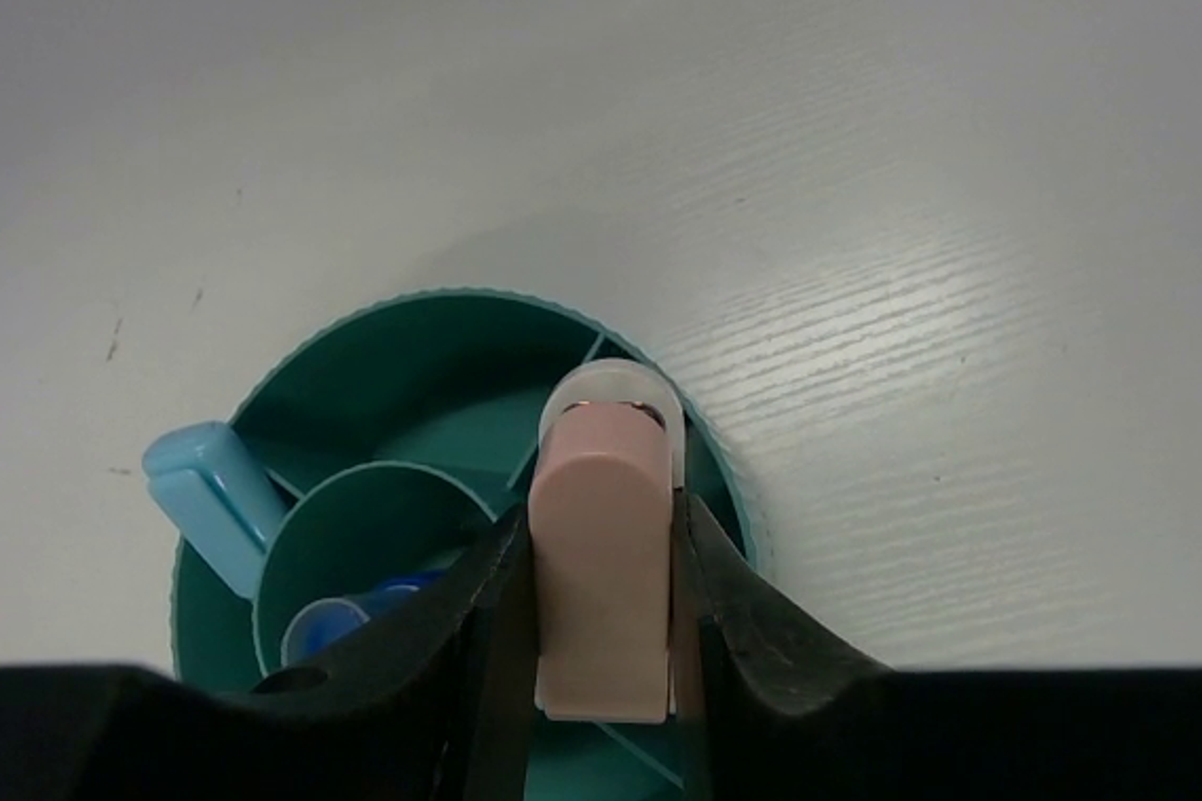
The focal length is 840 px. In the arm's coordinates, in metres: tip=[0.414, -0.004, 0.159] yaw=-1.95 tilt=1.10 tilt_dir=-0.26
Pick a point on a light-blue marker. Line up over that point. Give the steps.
Light-blue marker: pixel (210, 495)
Going straight down, the gripper lands at: (606, 515)
Offset right in the picture ≈ -0.101 m
Offset up in the picture ≈ 0.009 m
Picture right, in the arm's axes = (cos(yaw), sin(yaw)) = (cos(-1.95), sin(-1.95)) = (-0.370, -0.929)
Picture up, in the arm's axes = (-sin(yaw), cos(yaw)) = (0.929, -0.370)
Move = offset right × picture right + offset up × picture up = -0.101 × (-0.370, -0.929) + 0.009 × (0.929, -0.370) = (0.046, 0.090) m
Target = tip + move = (0.414, -0.004) + (0.046, 0.090) = (0.460, 0.086) m
Length of the move = √(0.046² + 0.090²) = 0.101 m
Already lined up (within 0.02 m)? 0.101 ≥ 0.02, so no
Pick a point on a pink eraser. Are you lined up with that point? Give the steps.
Pink eraser: pixel (607, 569)
Going straight down, the gripper lands at: (606, 515)
Offset right in the picture ≈ 0.004 m
Offset up in the picture ≈ -0.009 m
Picture right, in the arm's axes = (cos(yaw), sin(yaw)) = (cos(-1.95), sin(-1.95)) = (-0.370, -0.929)
Picture up, in the arm's axes = (-sin(yaw), cos(yaw)) = (0.929, -0.370)
Move = offset right × picture right + offset up × picture up = 0.004 × (-0.370, -0.929) + (-0.009) × (0.929, -0.370) = (-0.010, 0.000) m
Target = tip + move = (0.414, -0.004) + (-0.010, 0.000) = (0.404, -0.004) m
Length of the move = √((-0.010)² + 0.000²) = 0.010 m
Lined up (within 0.02 m)? 0.010 < 0.02, so yes
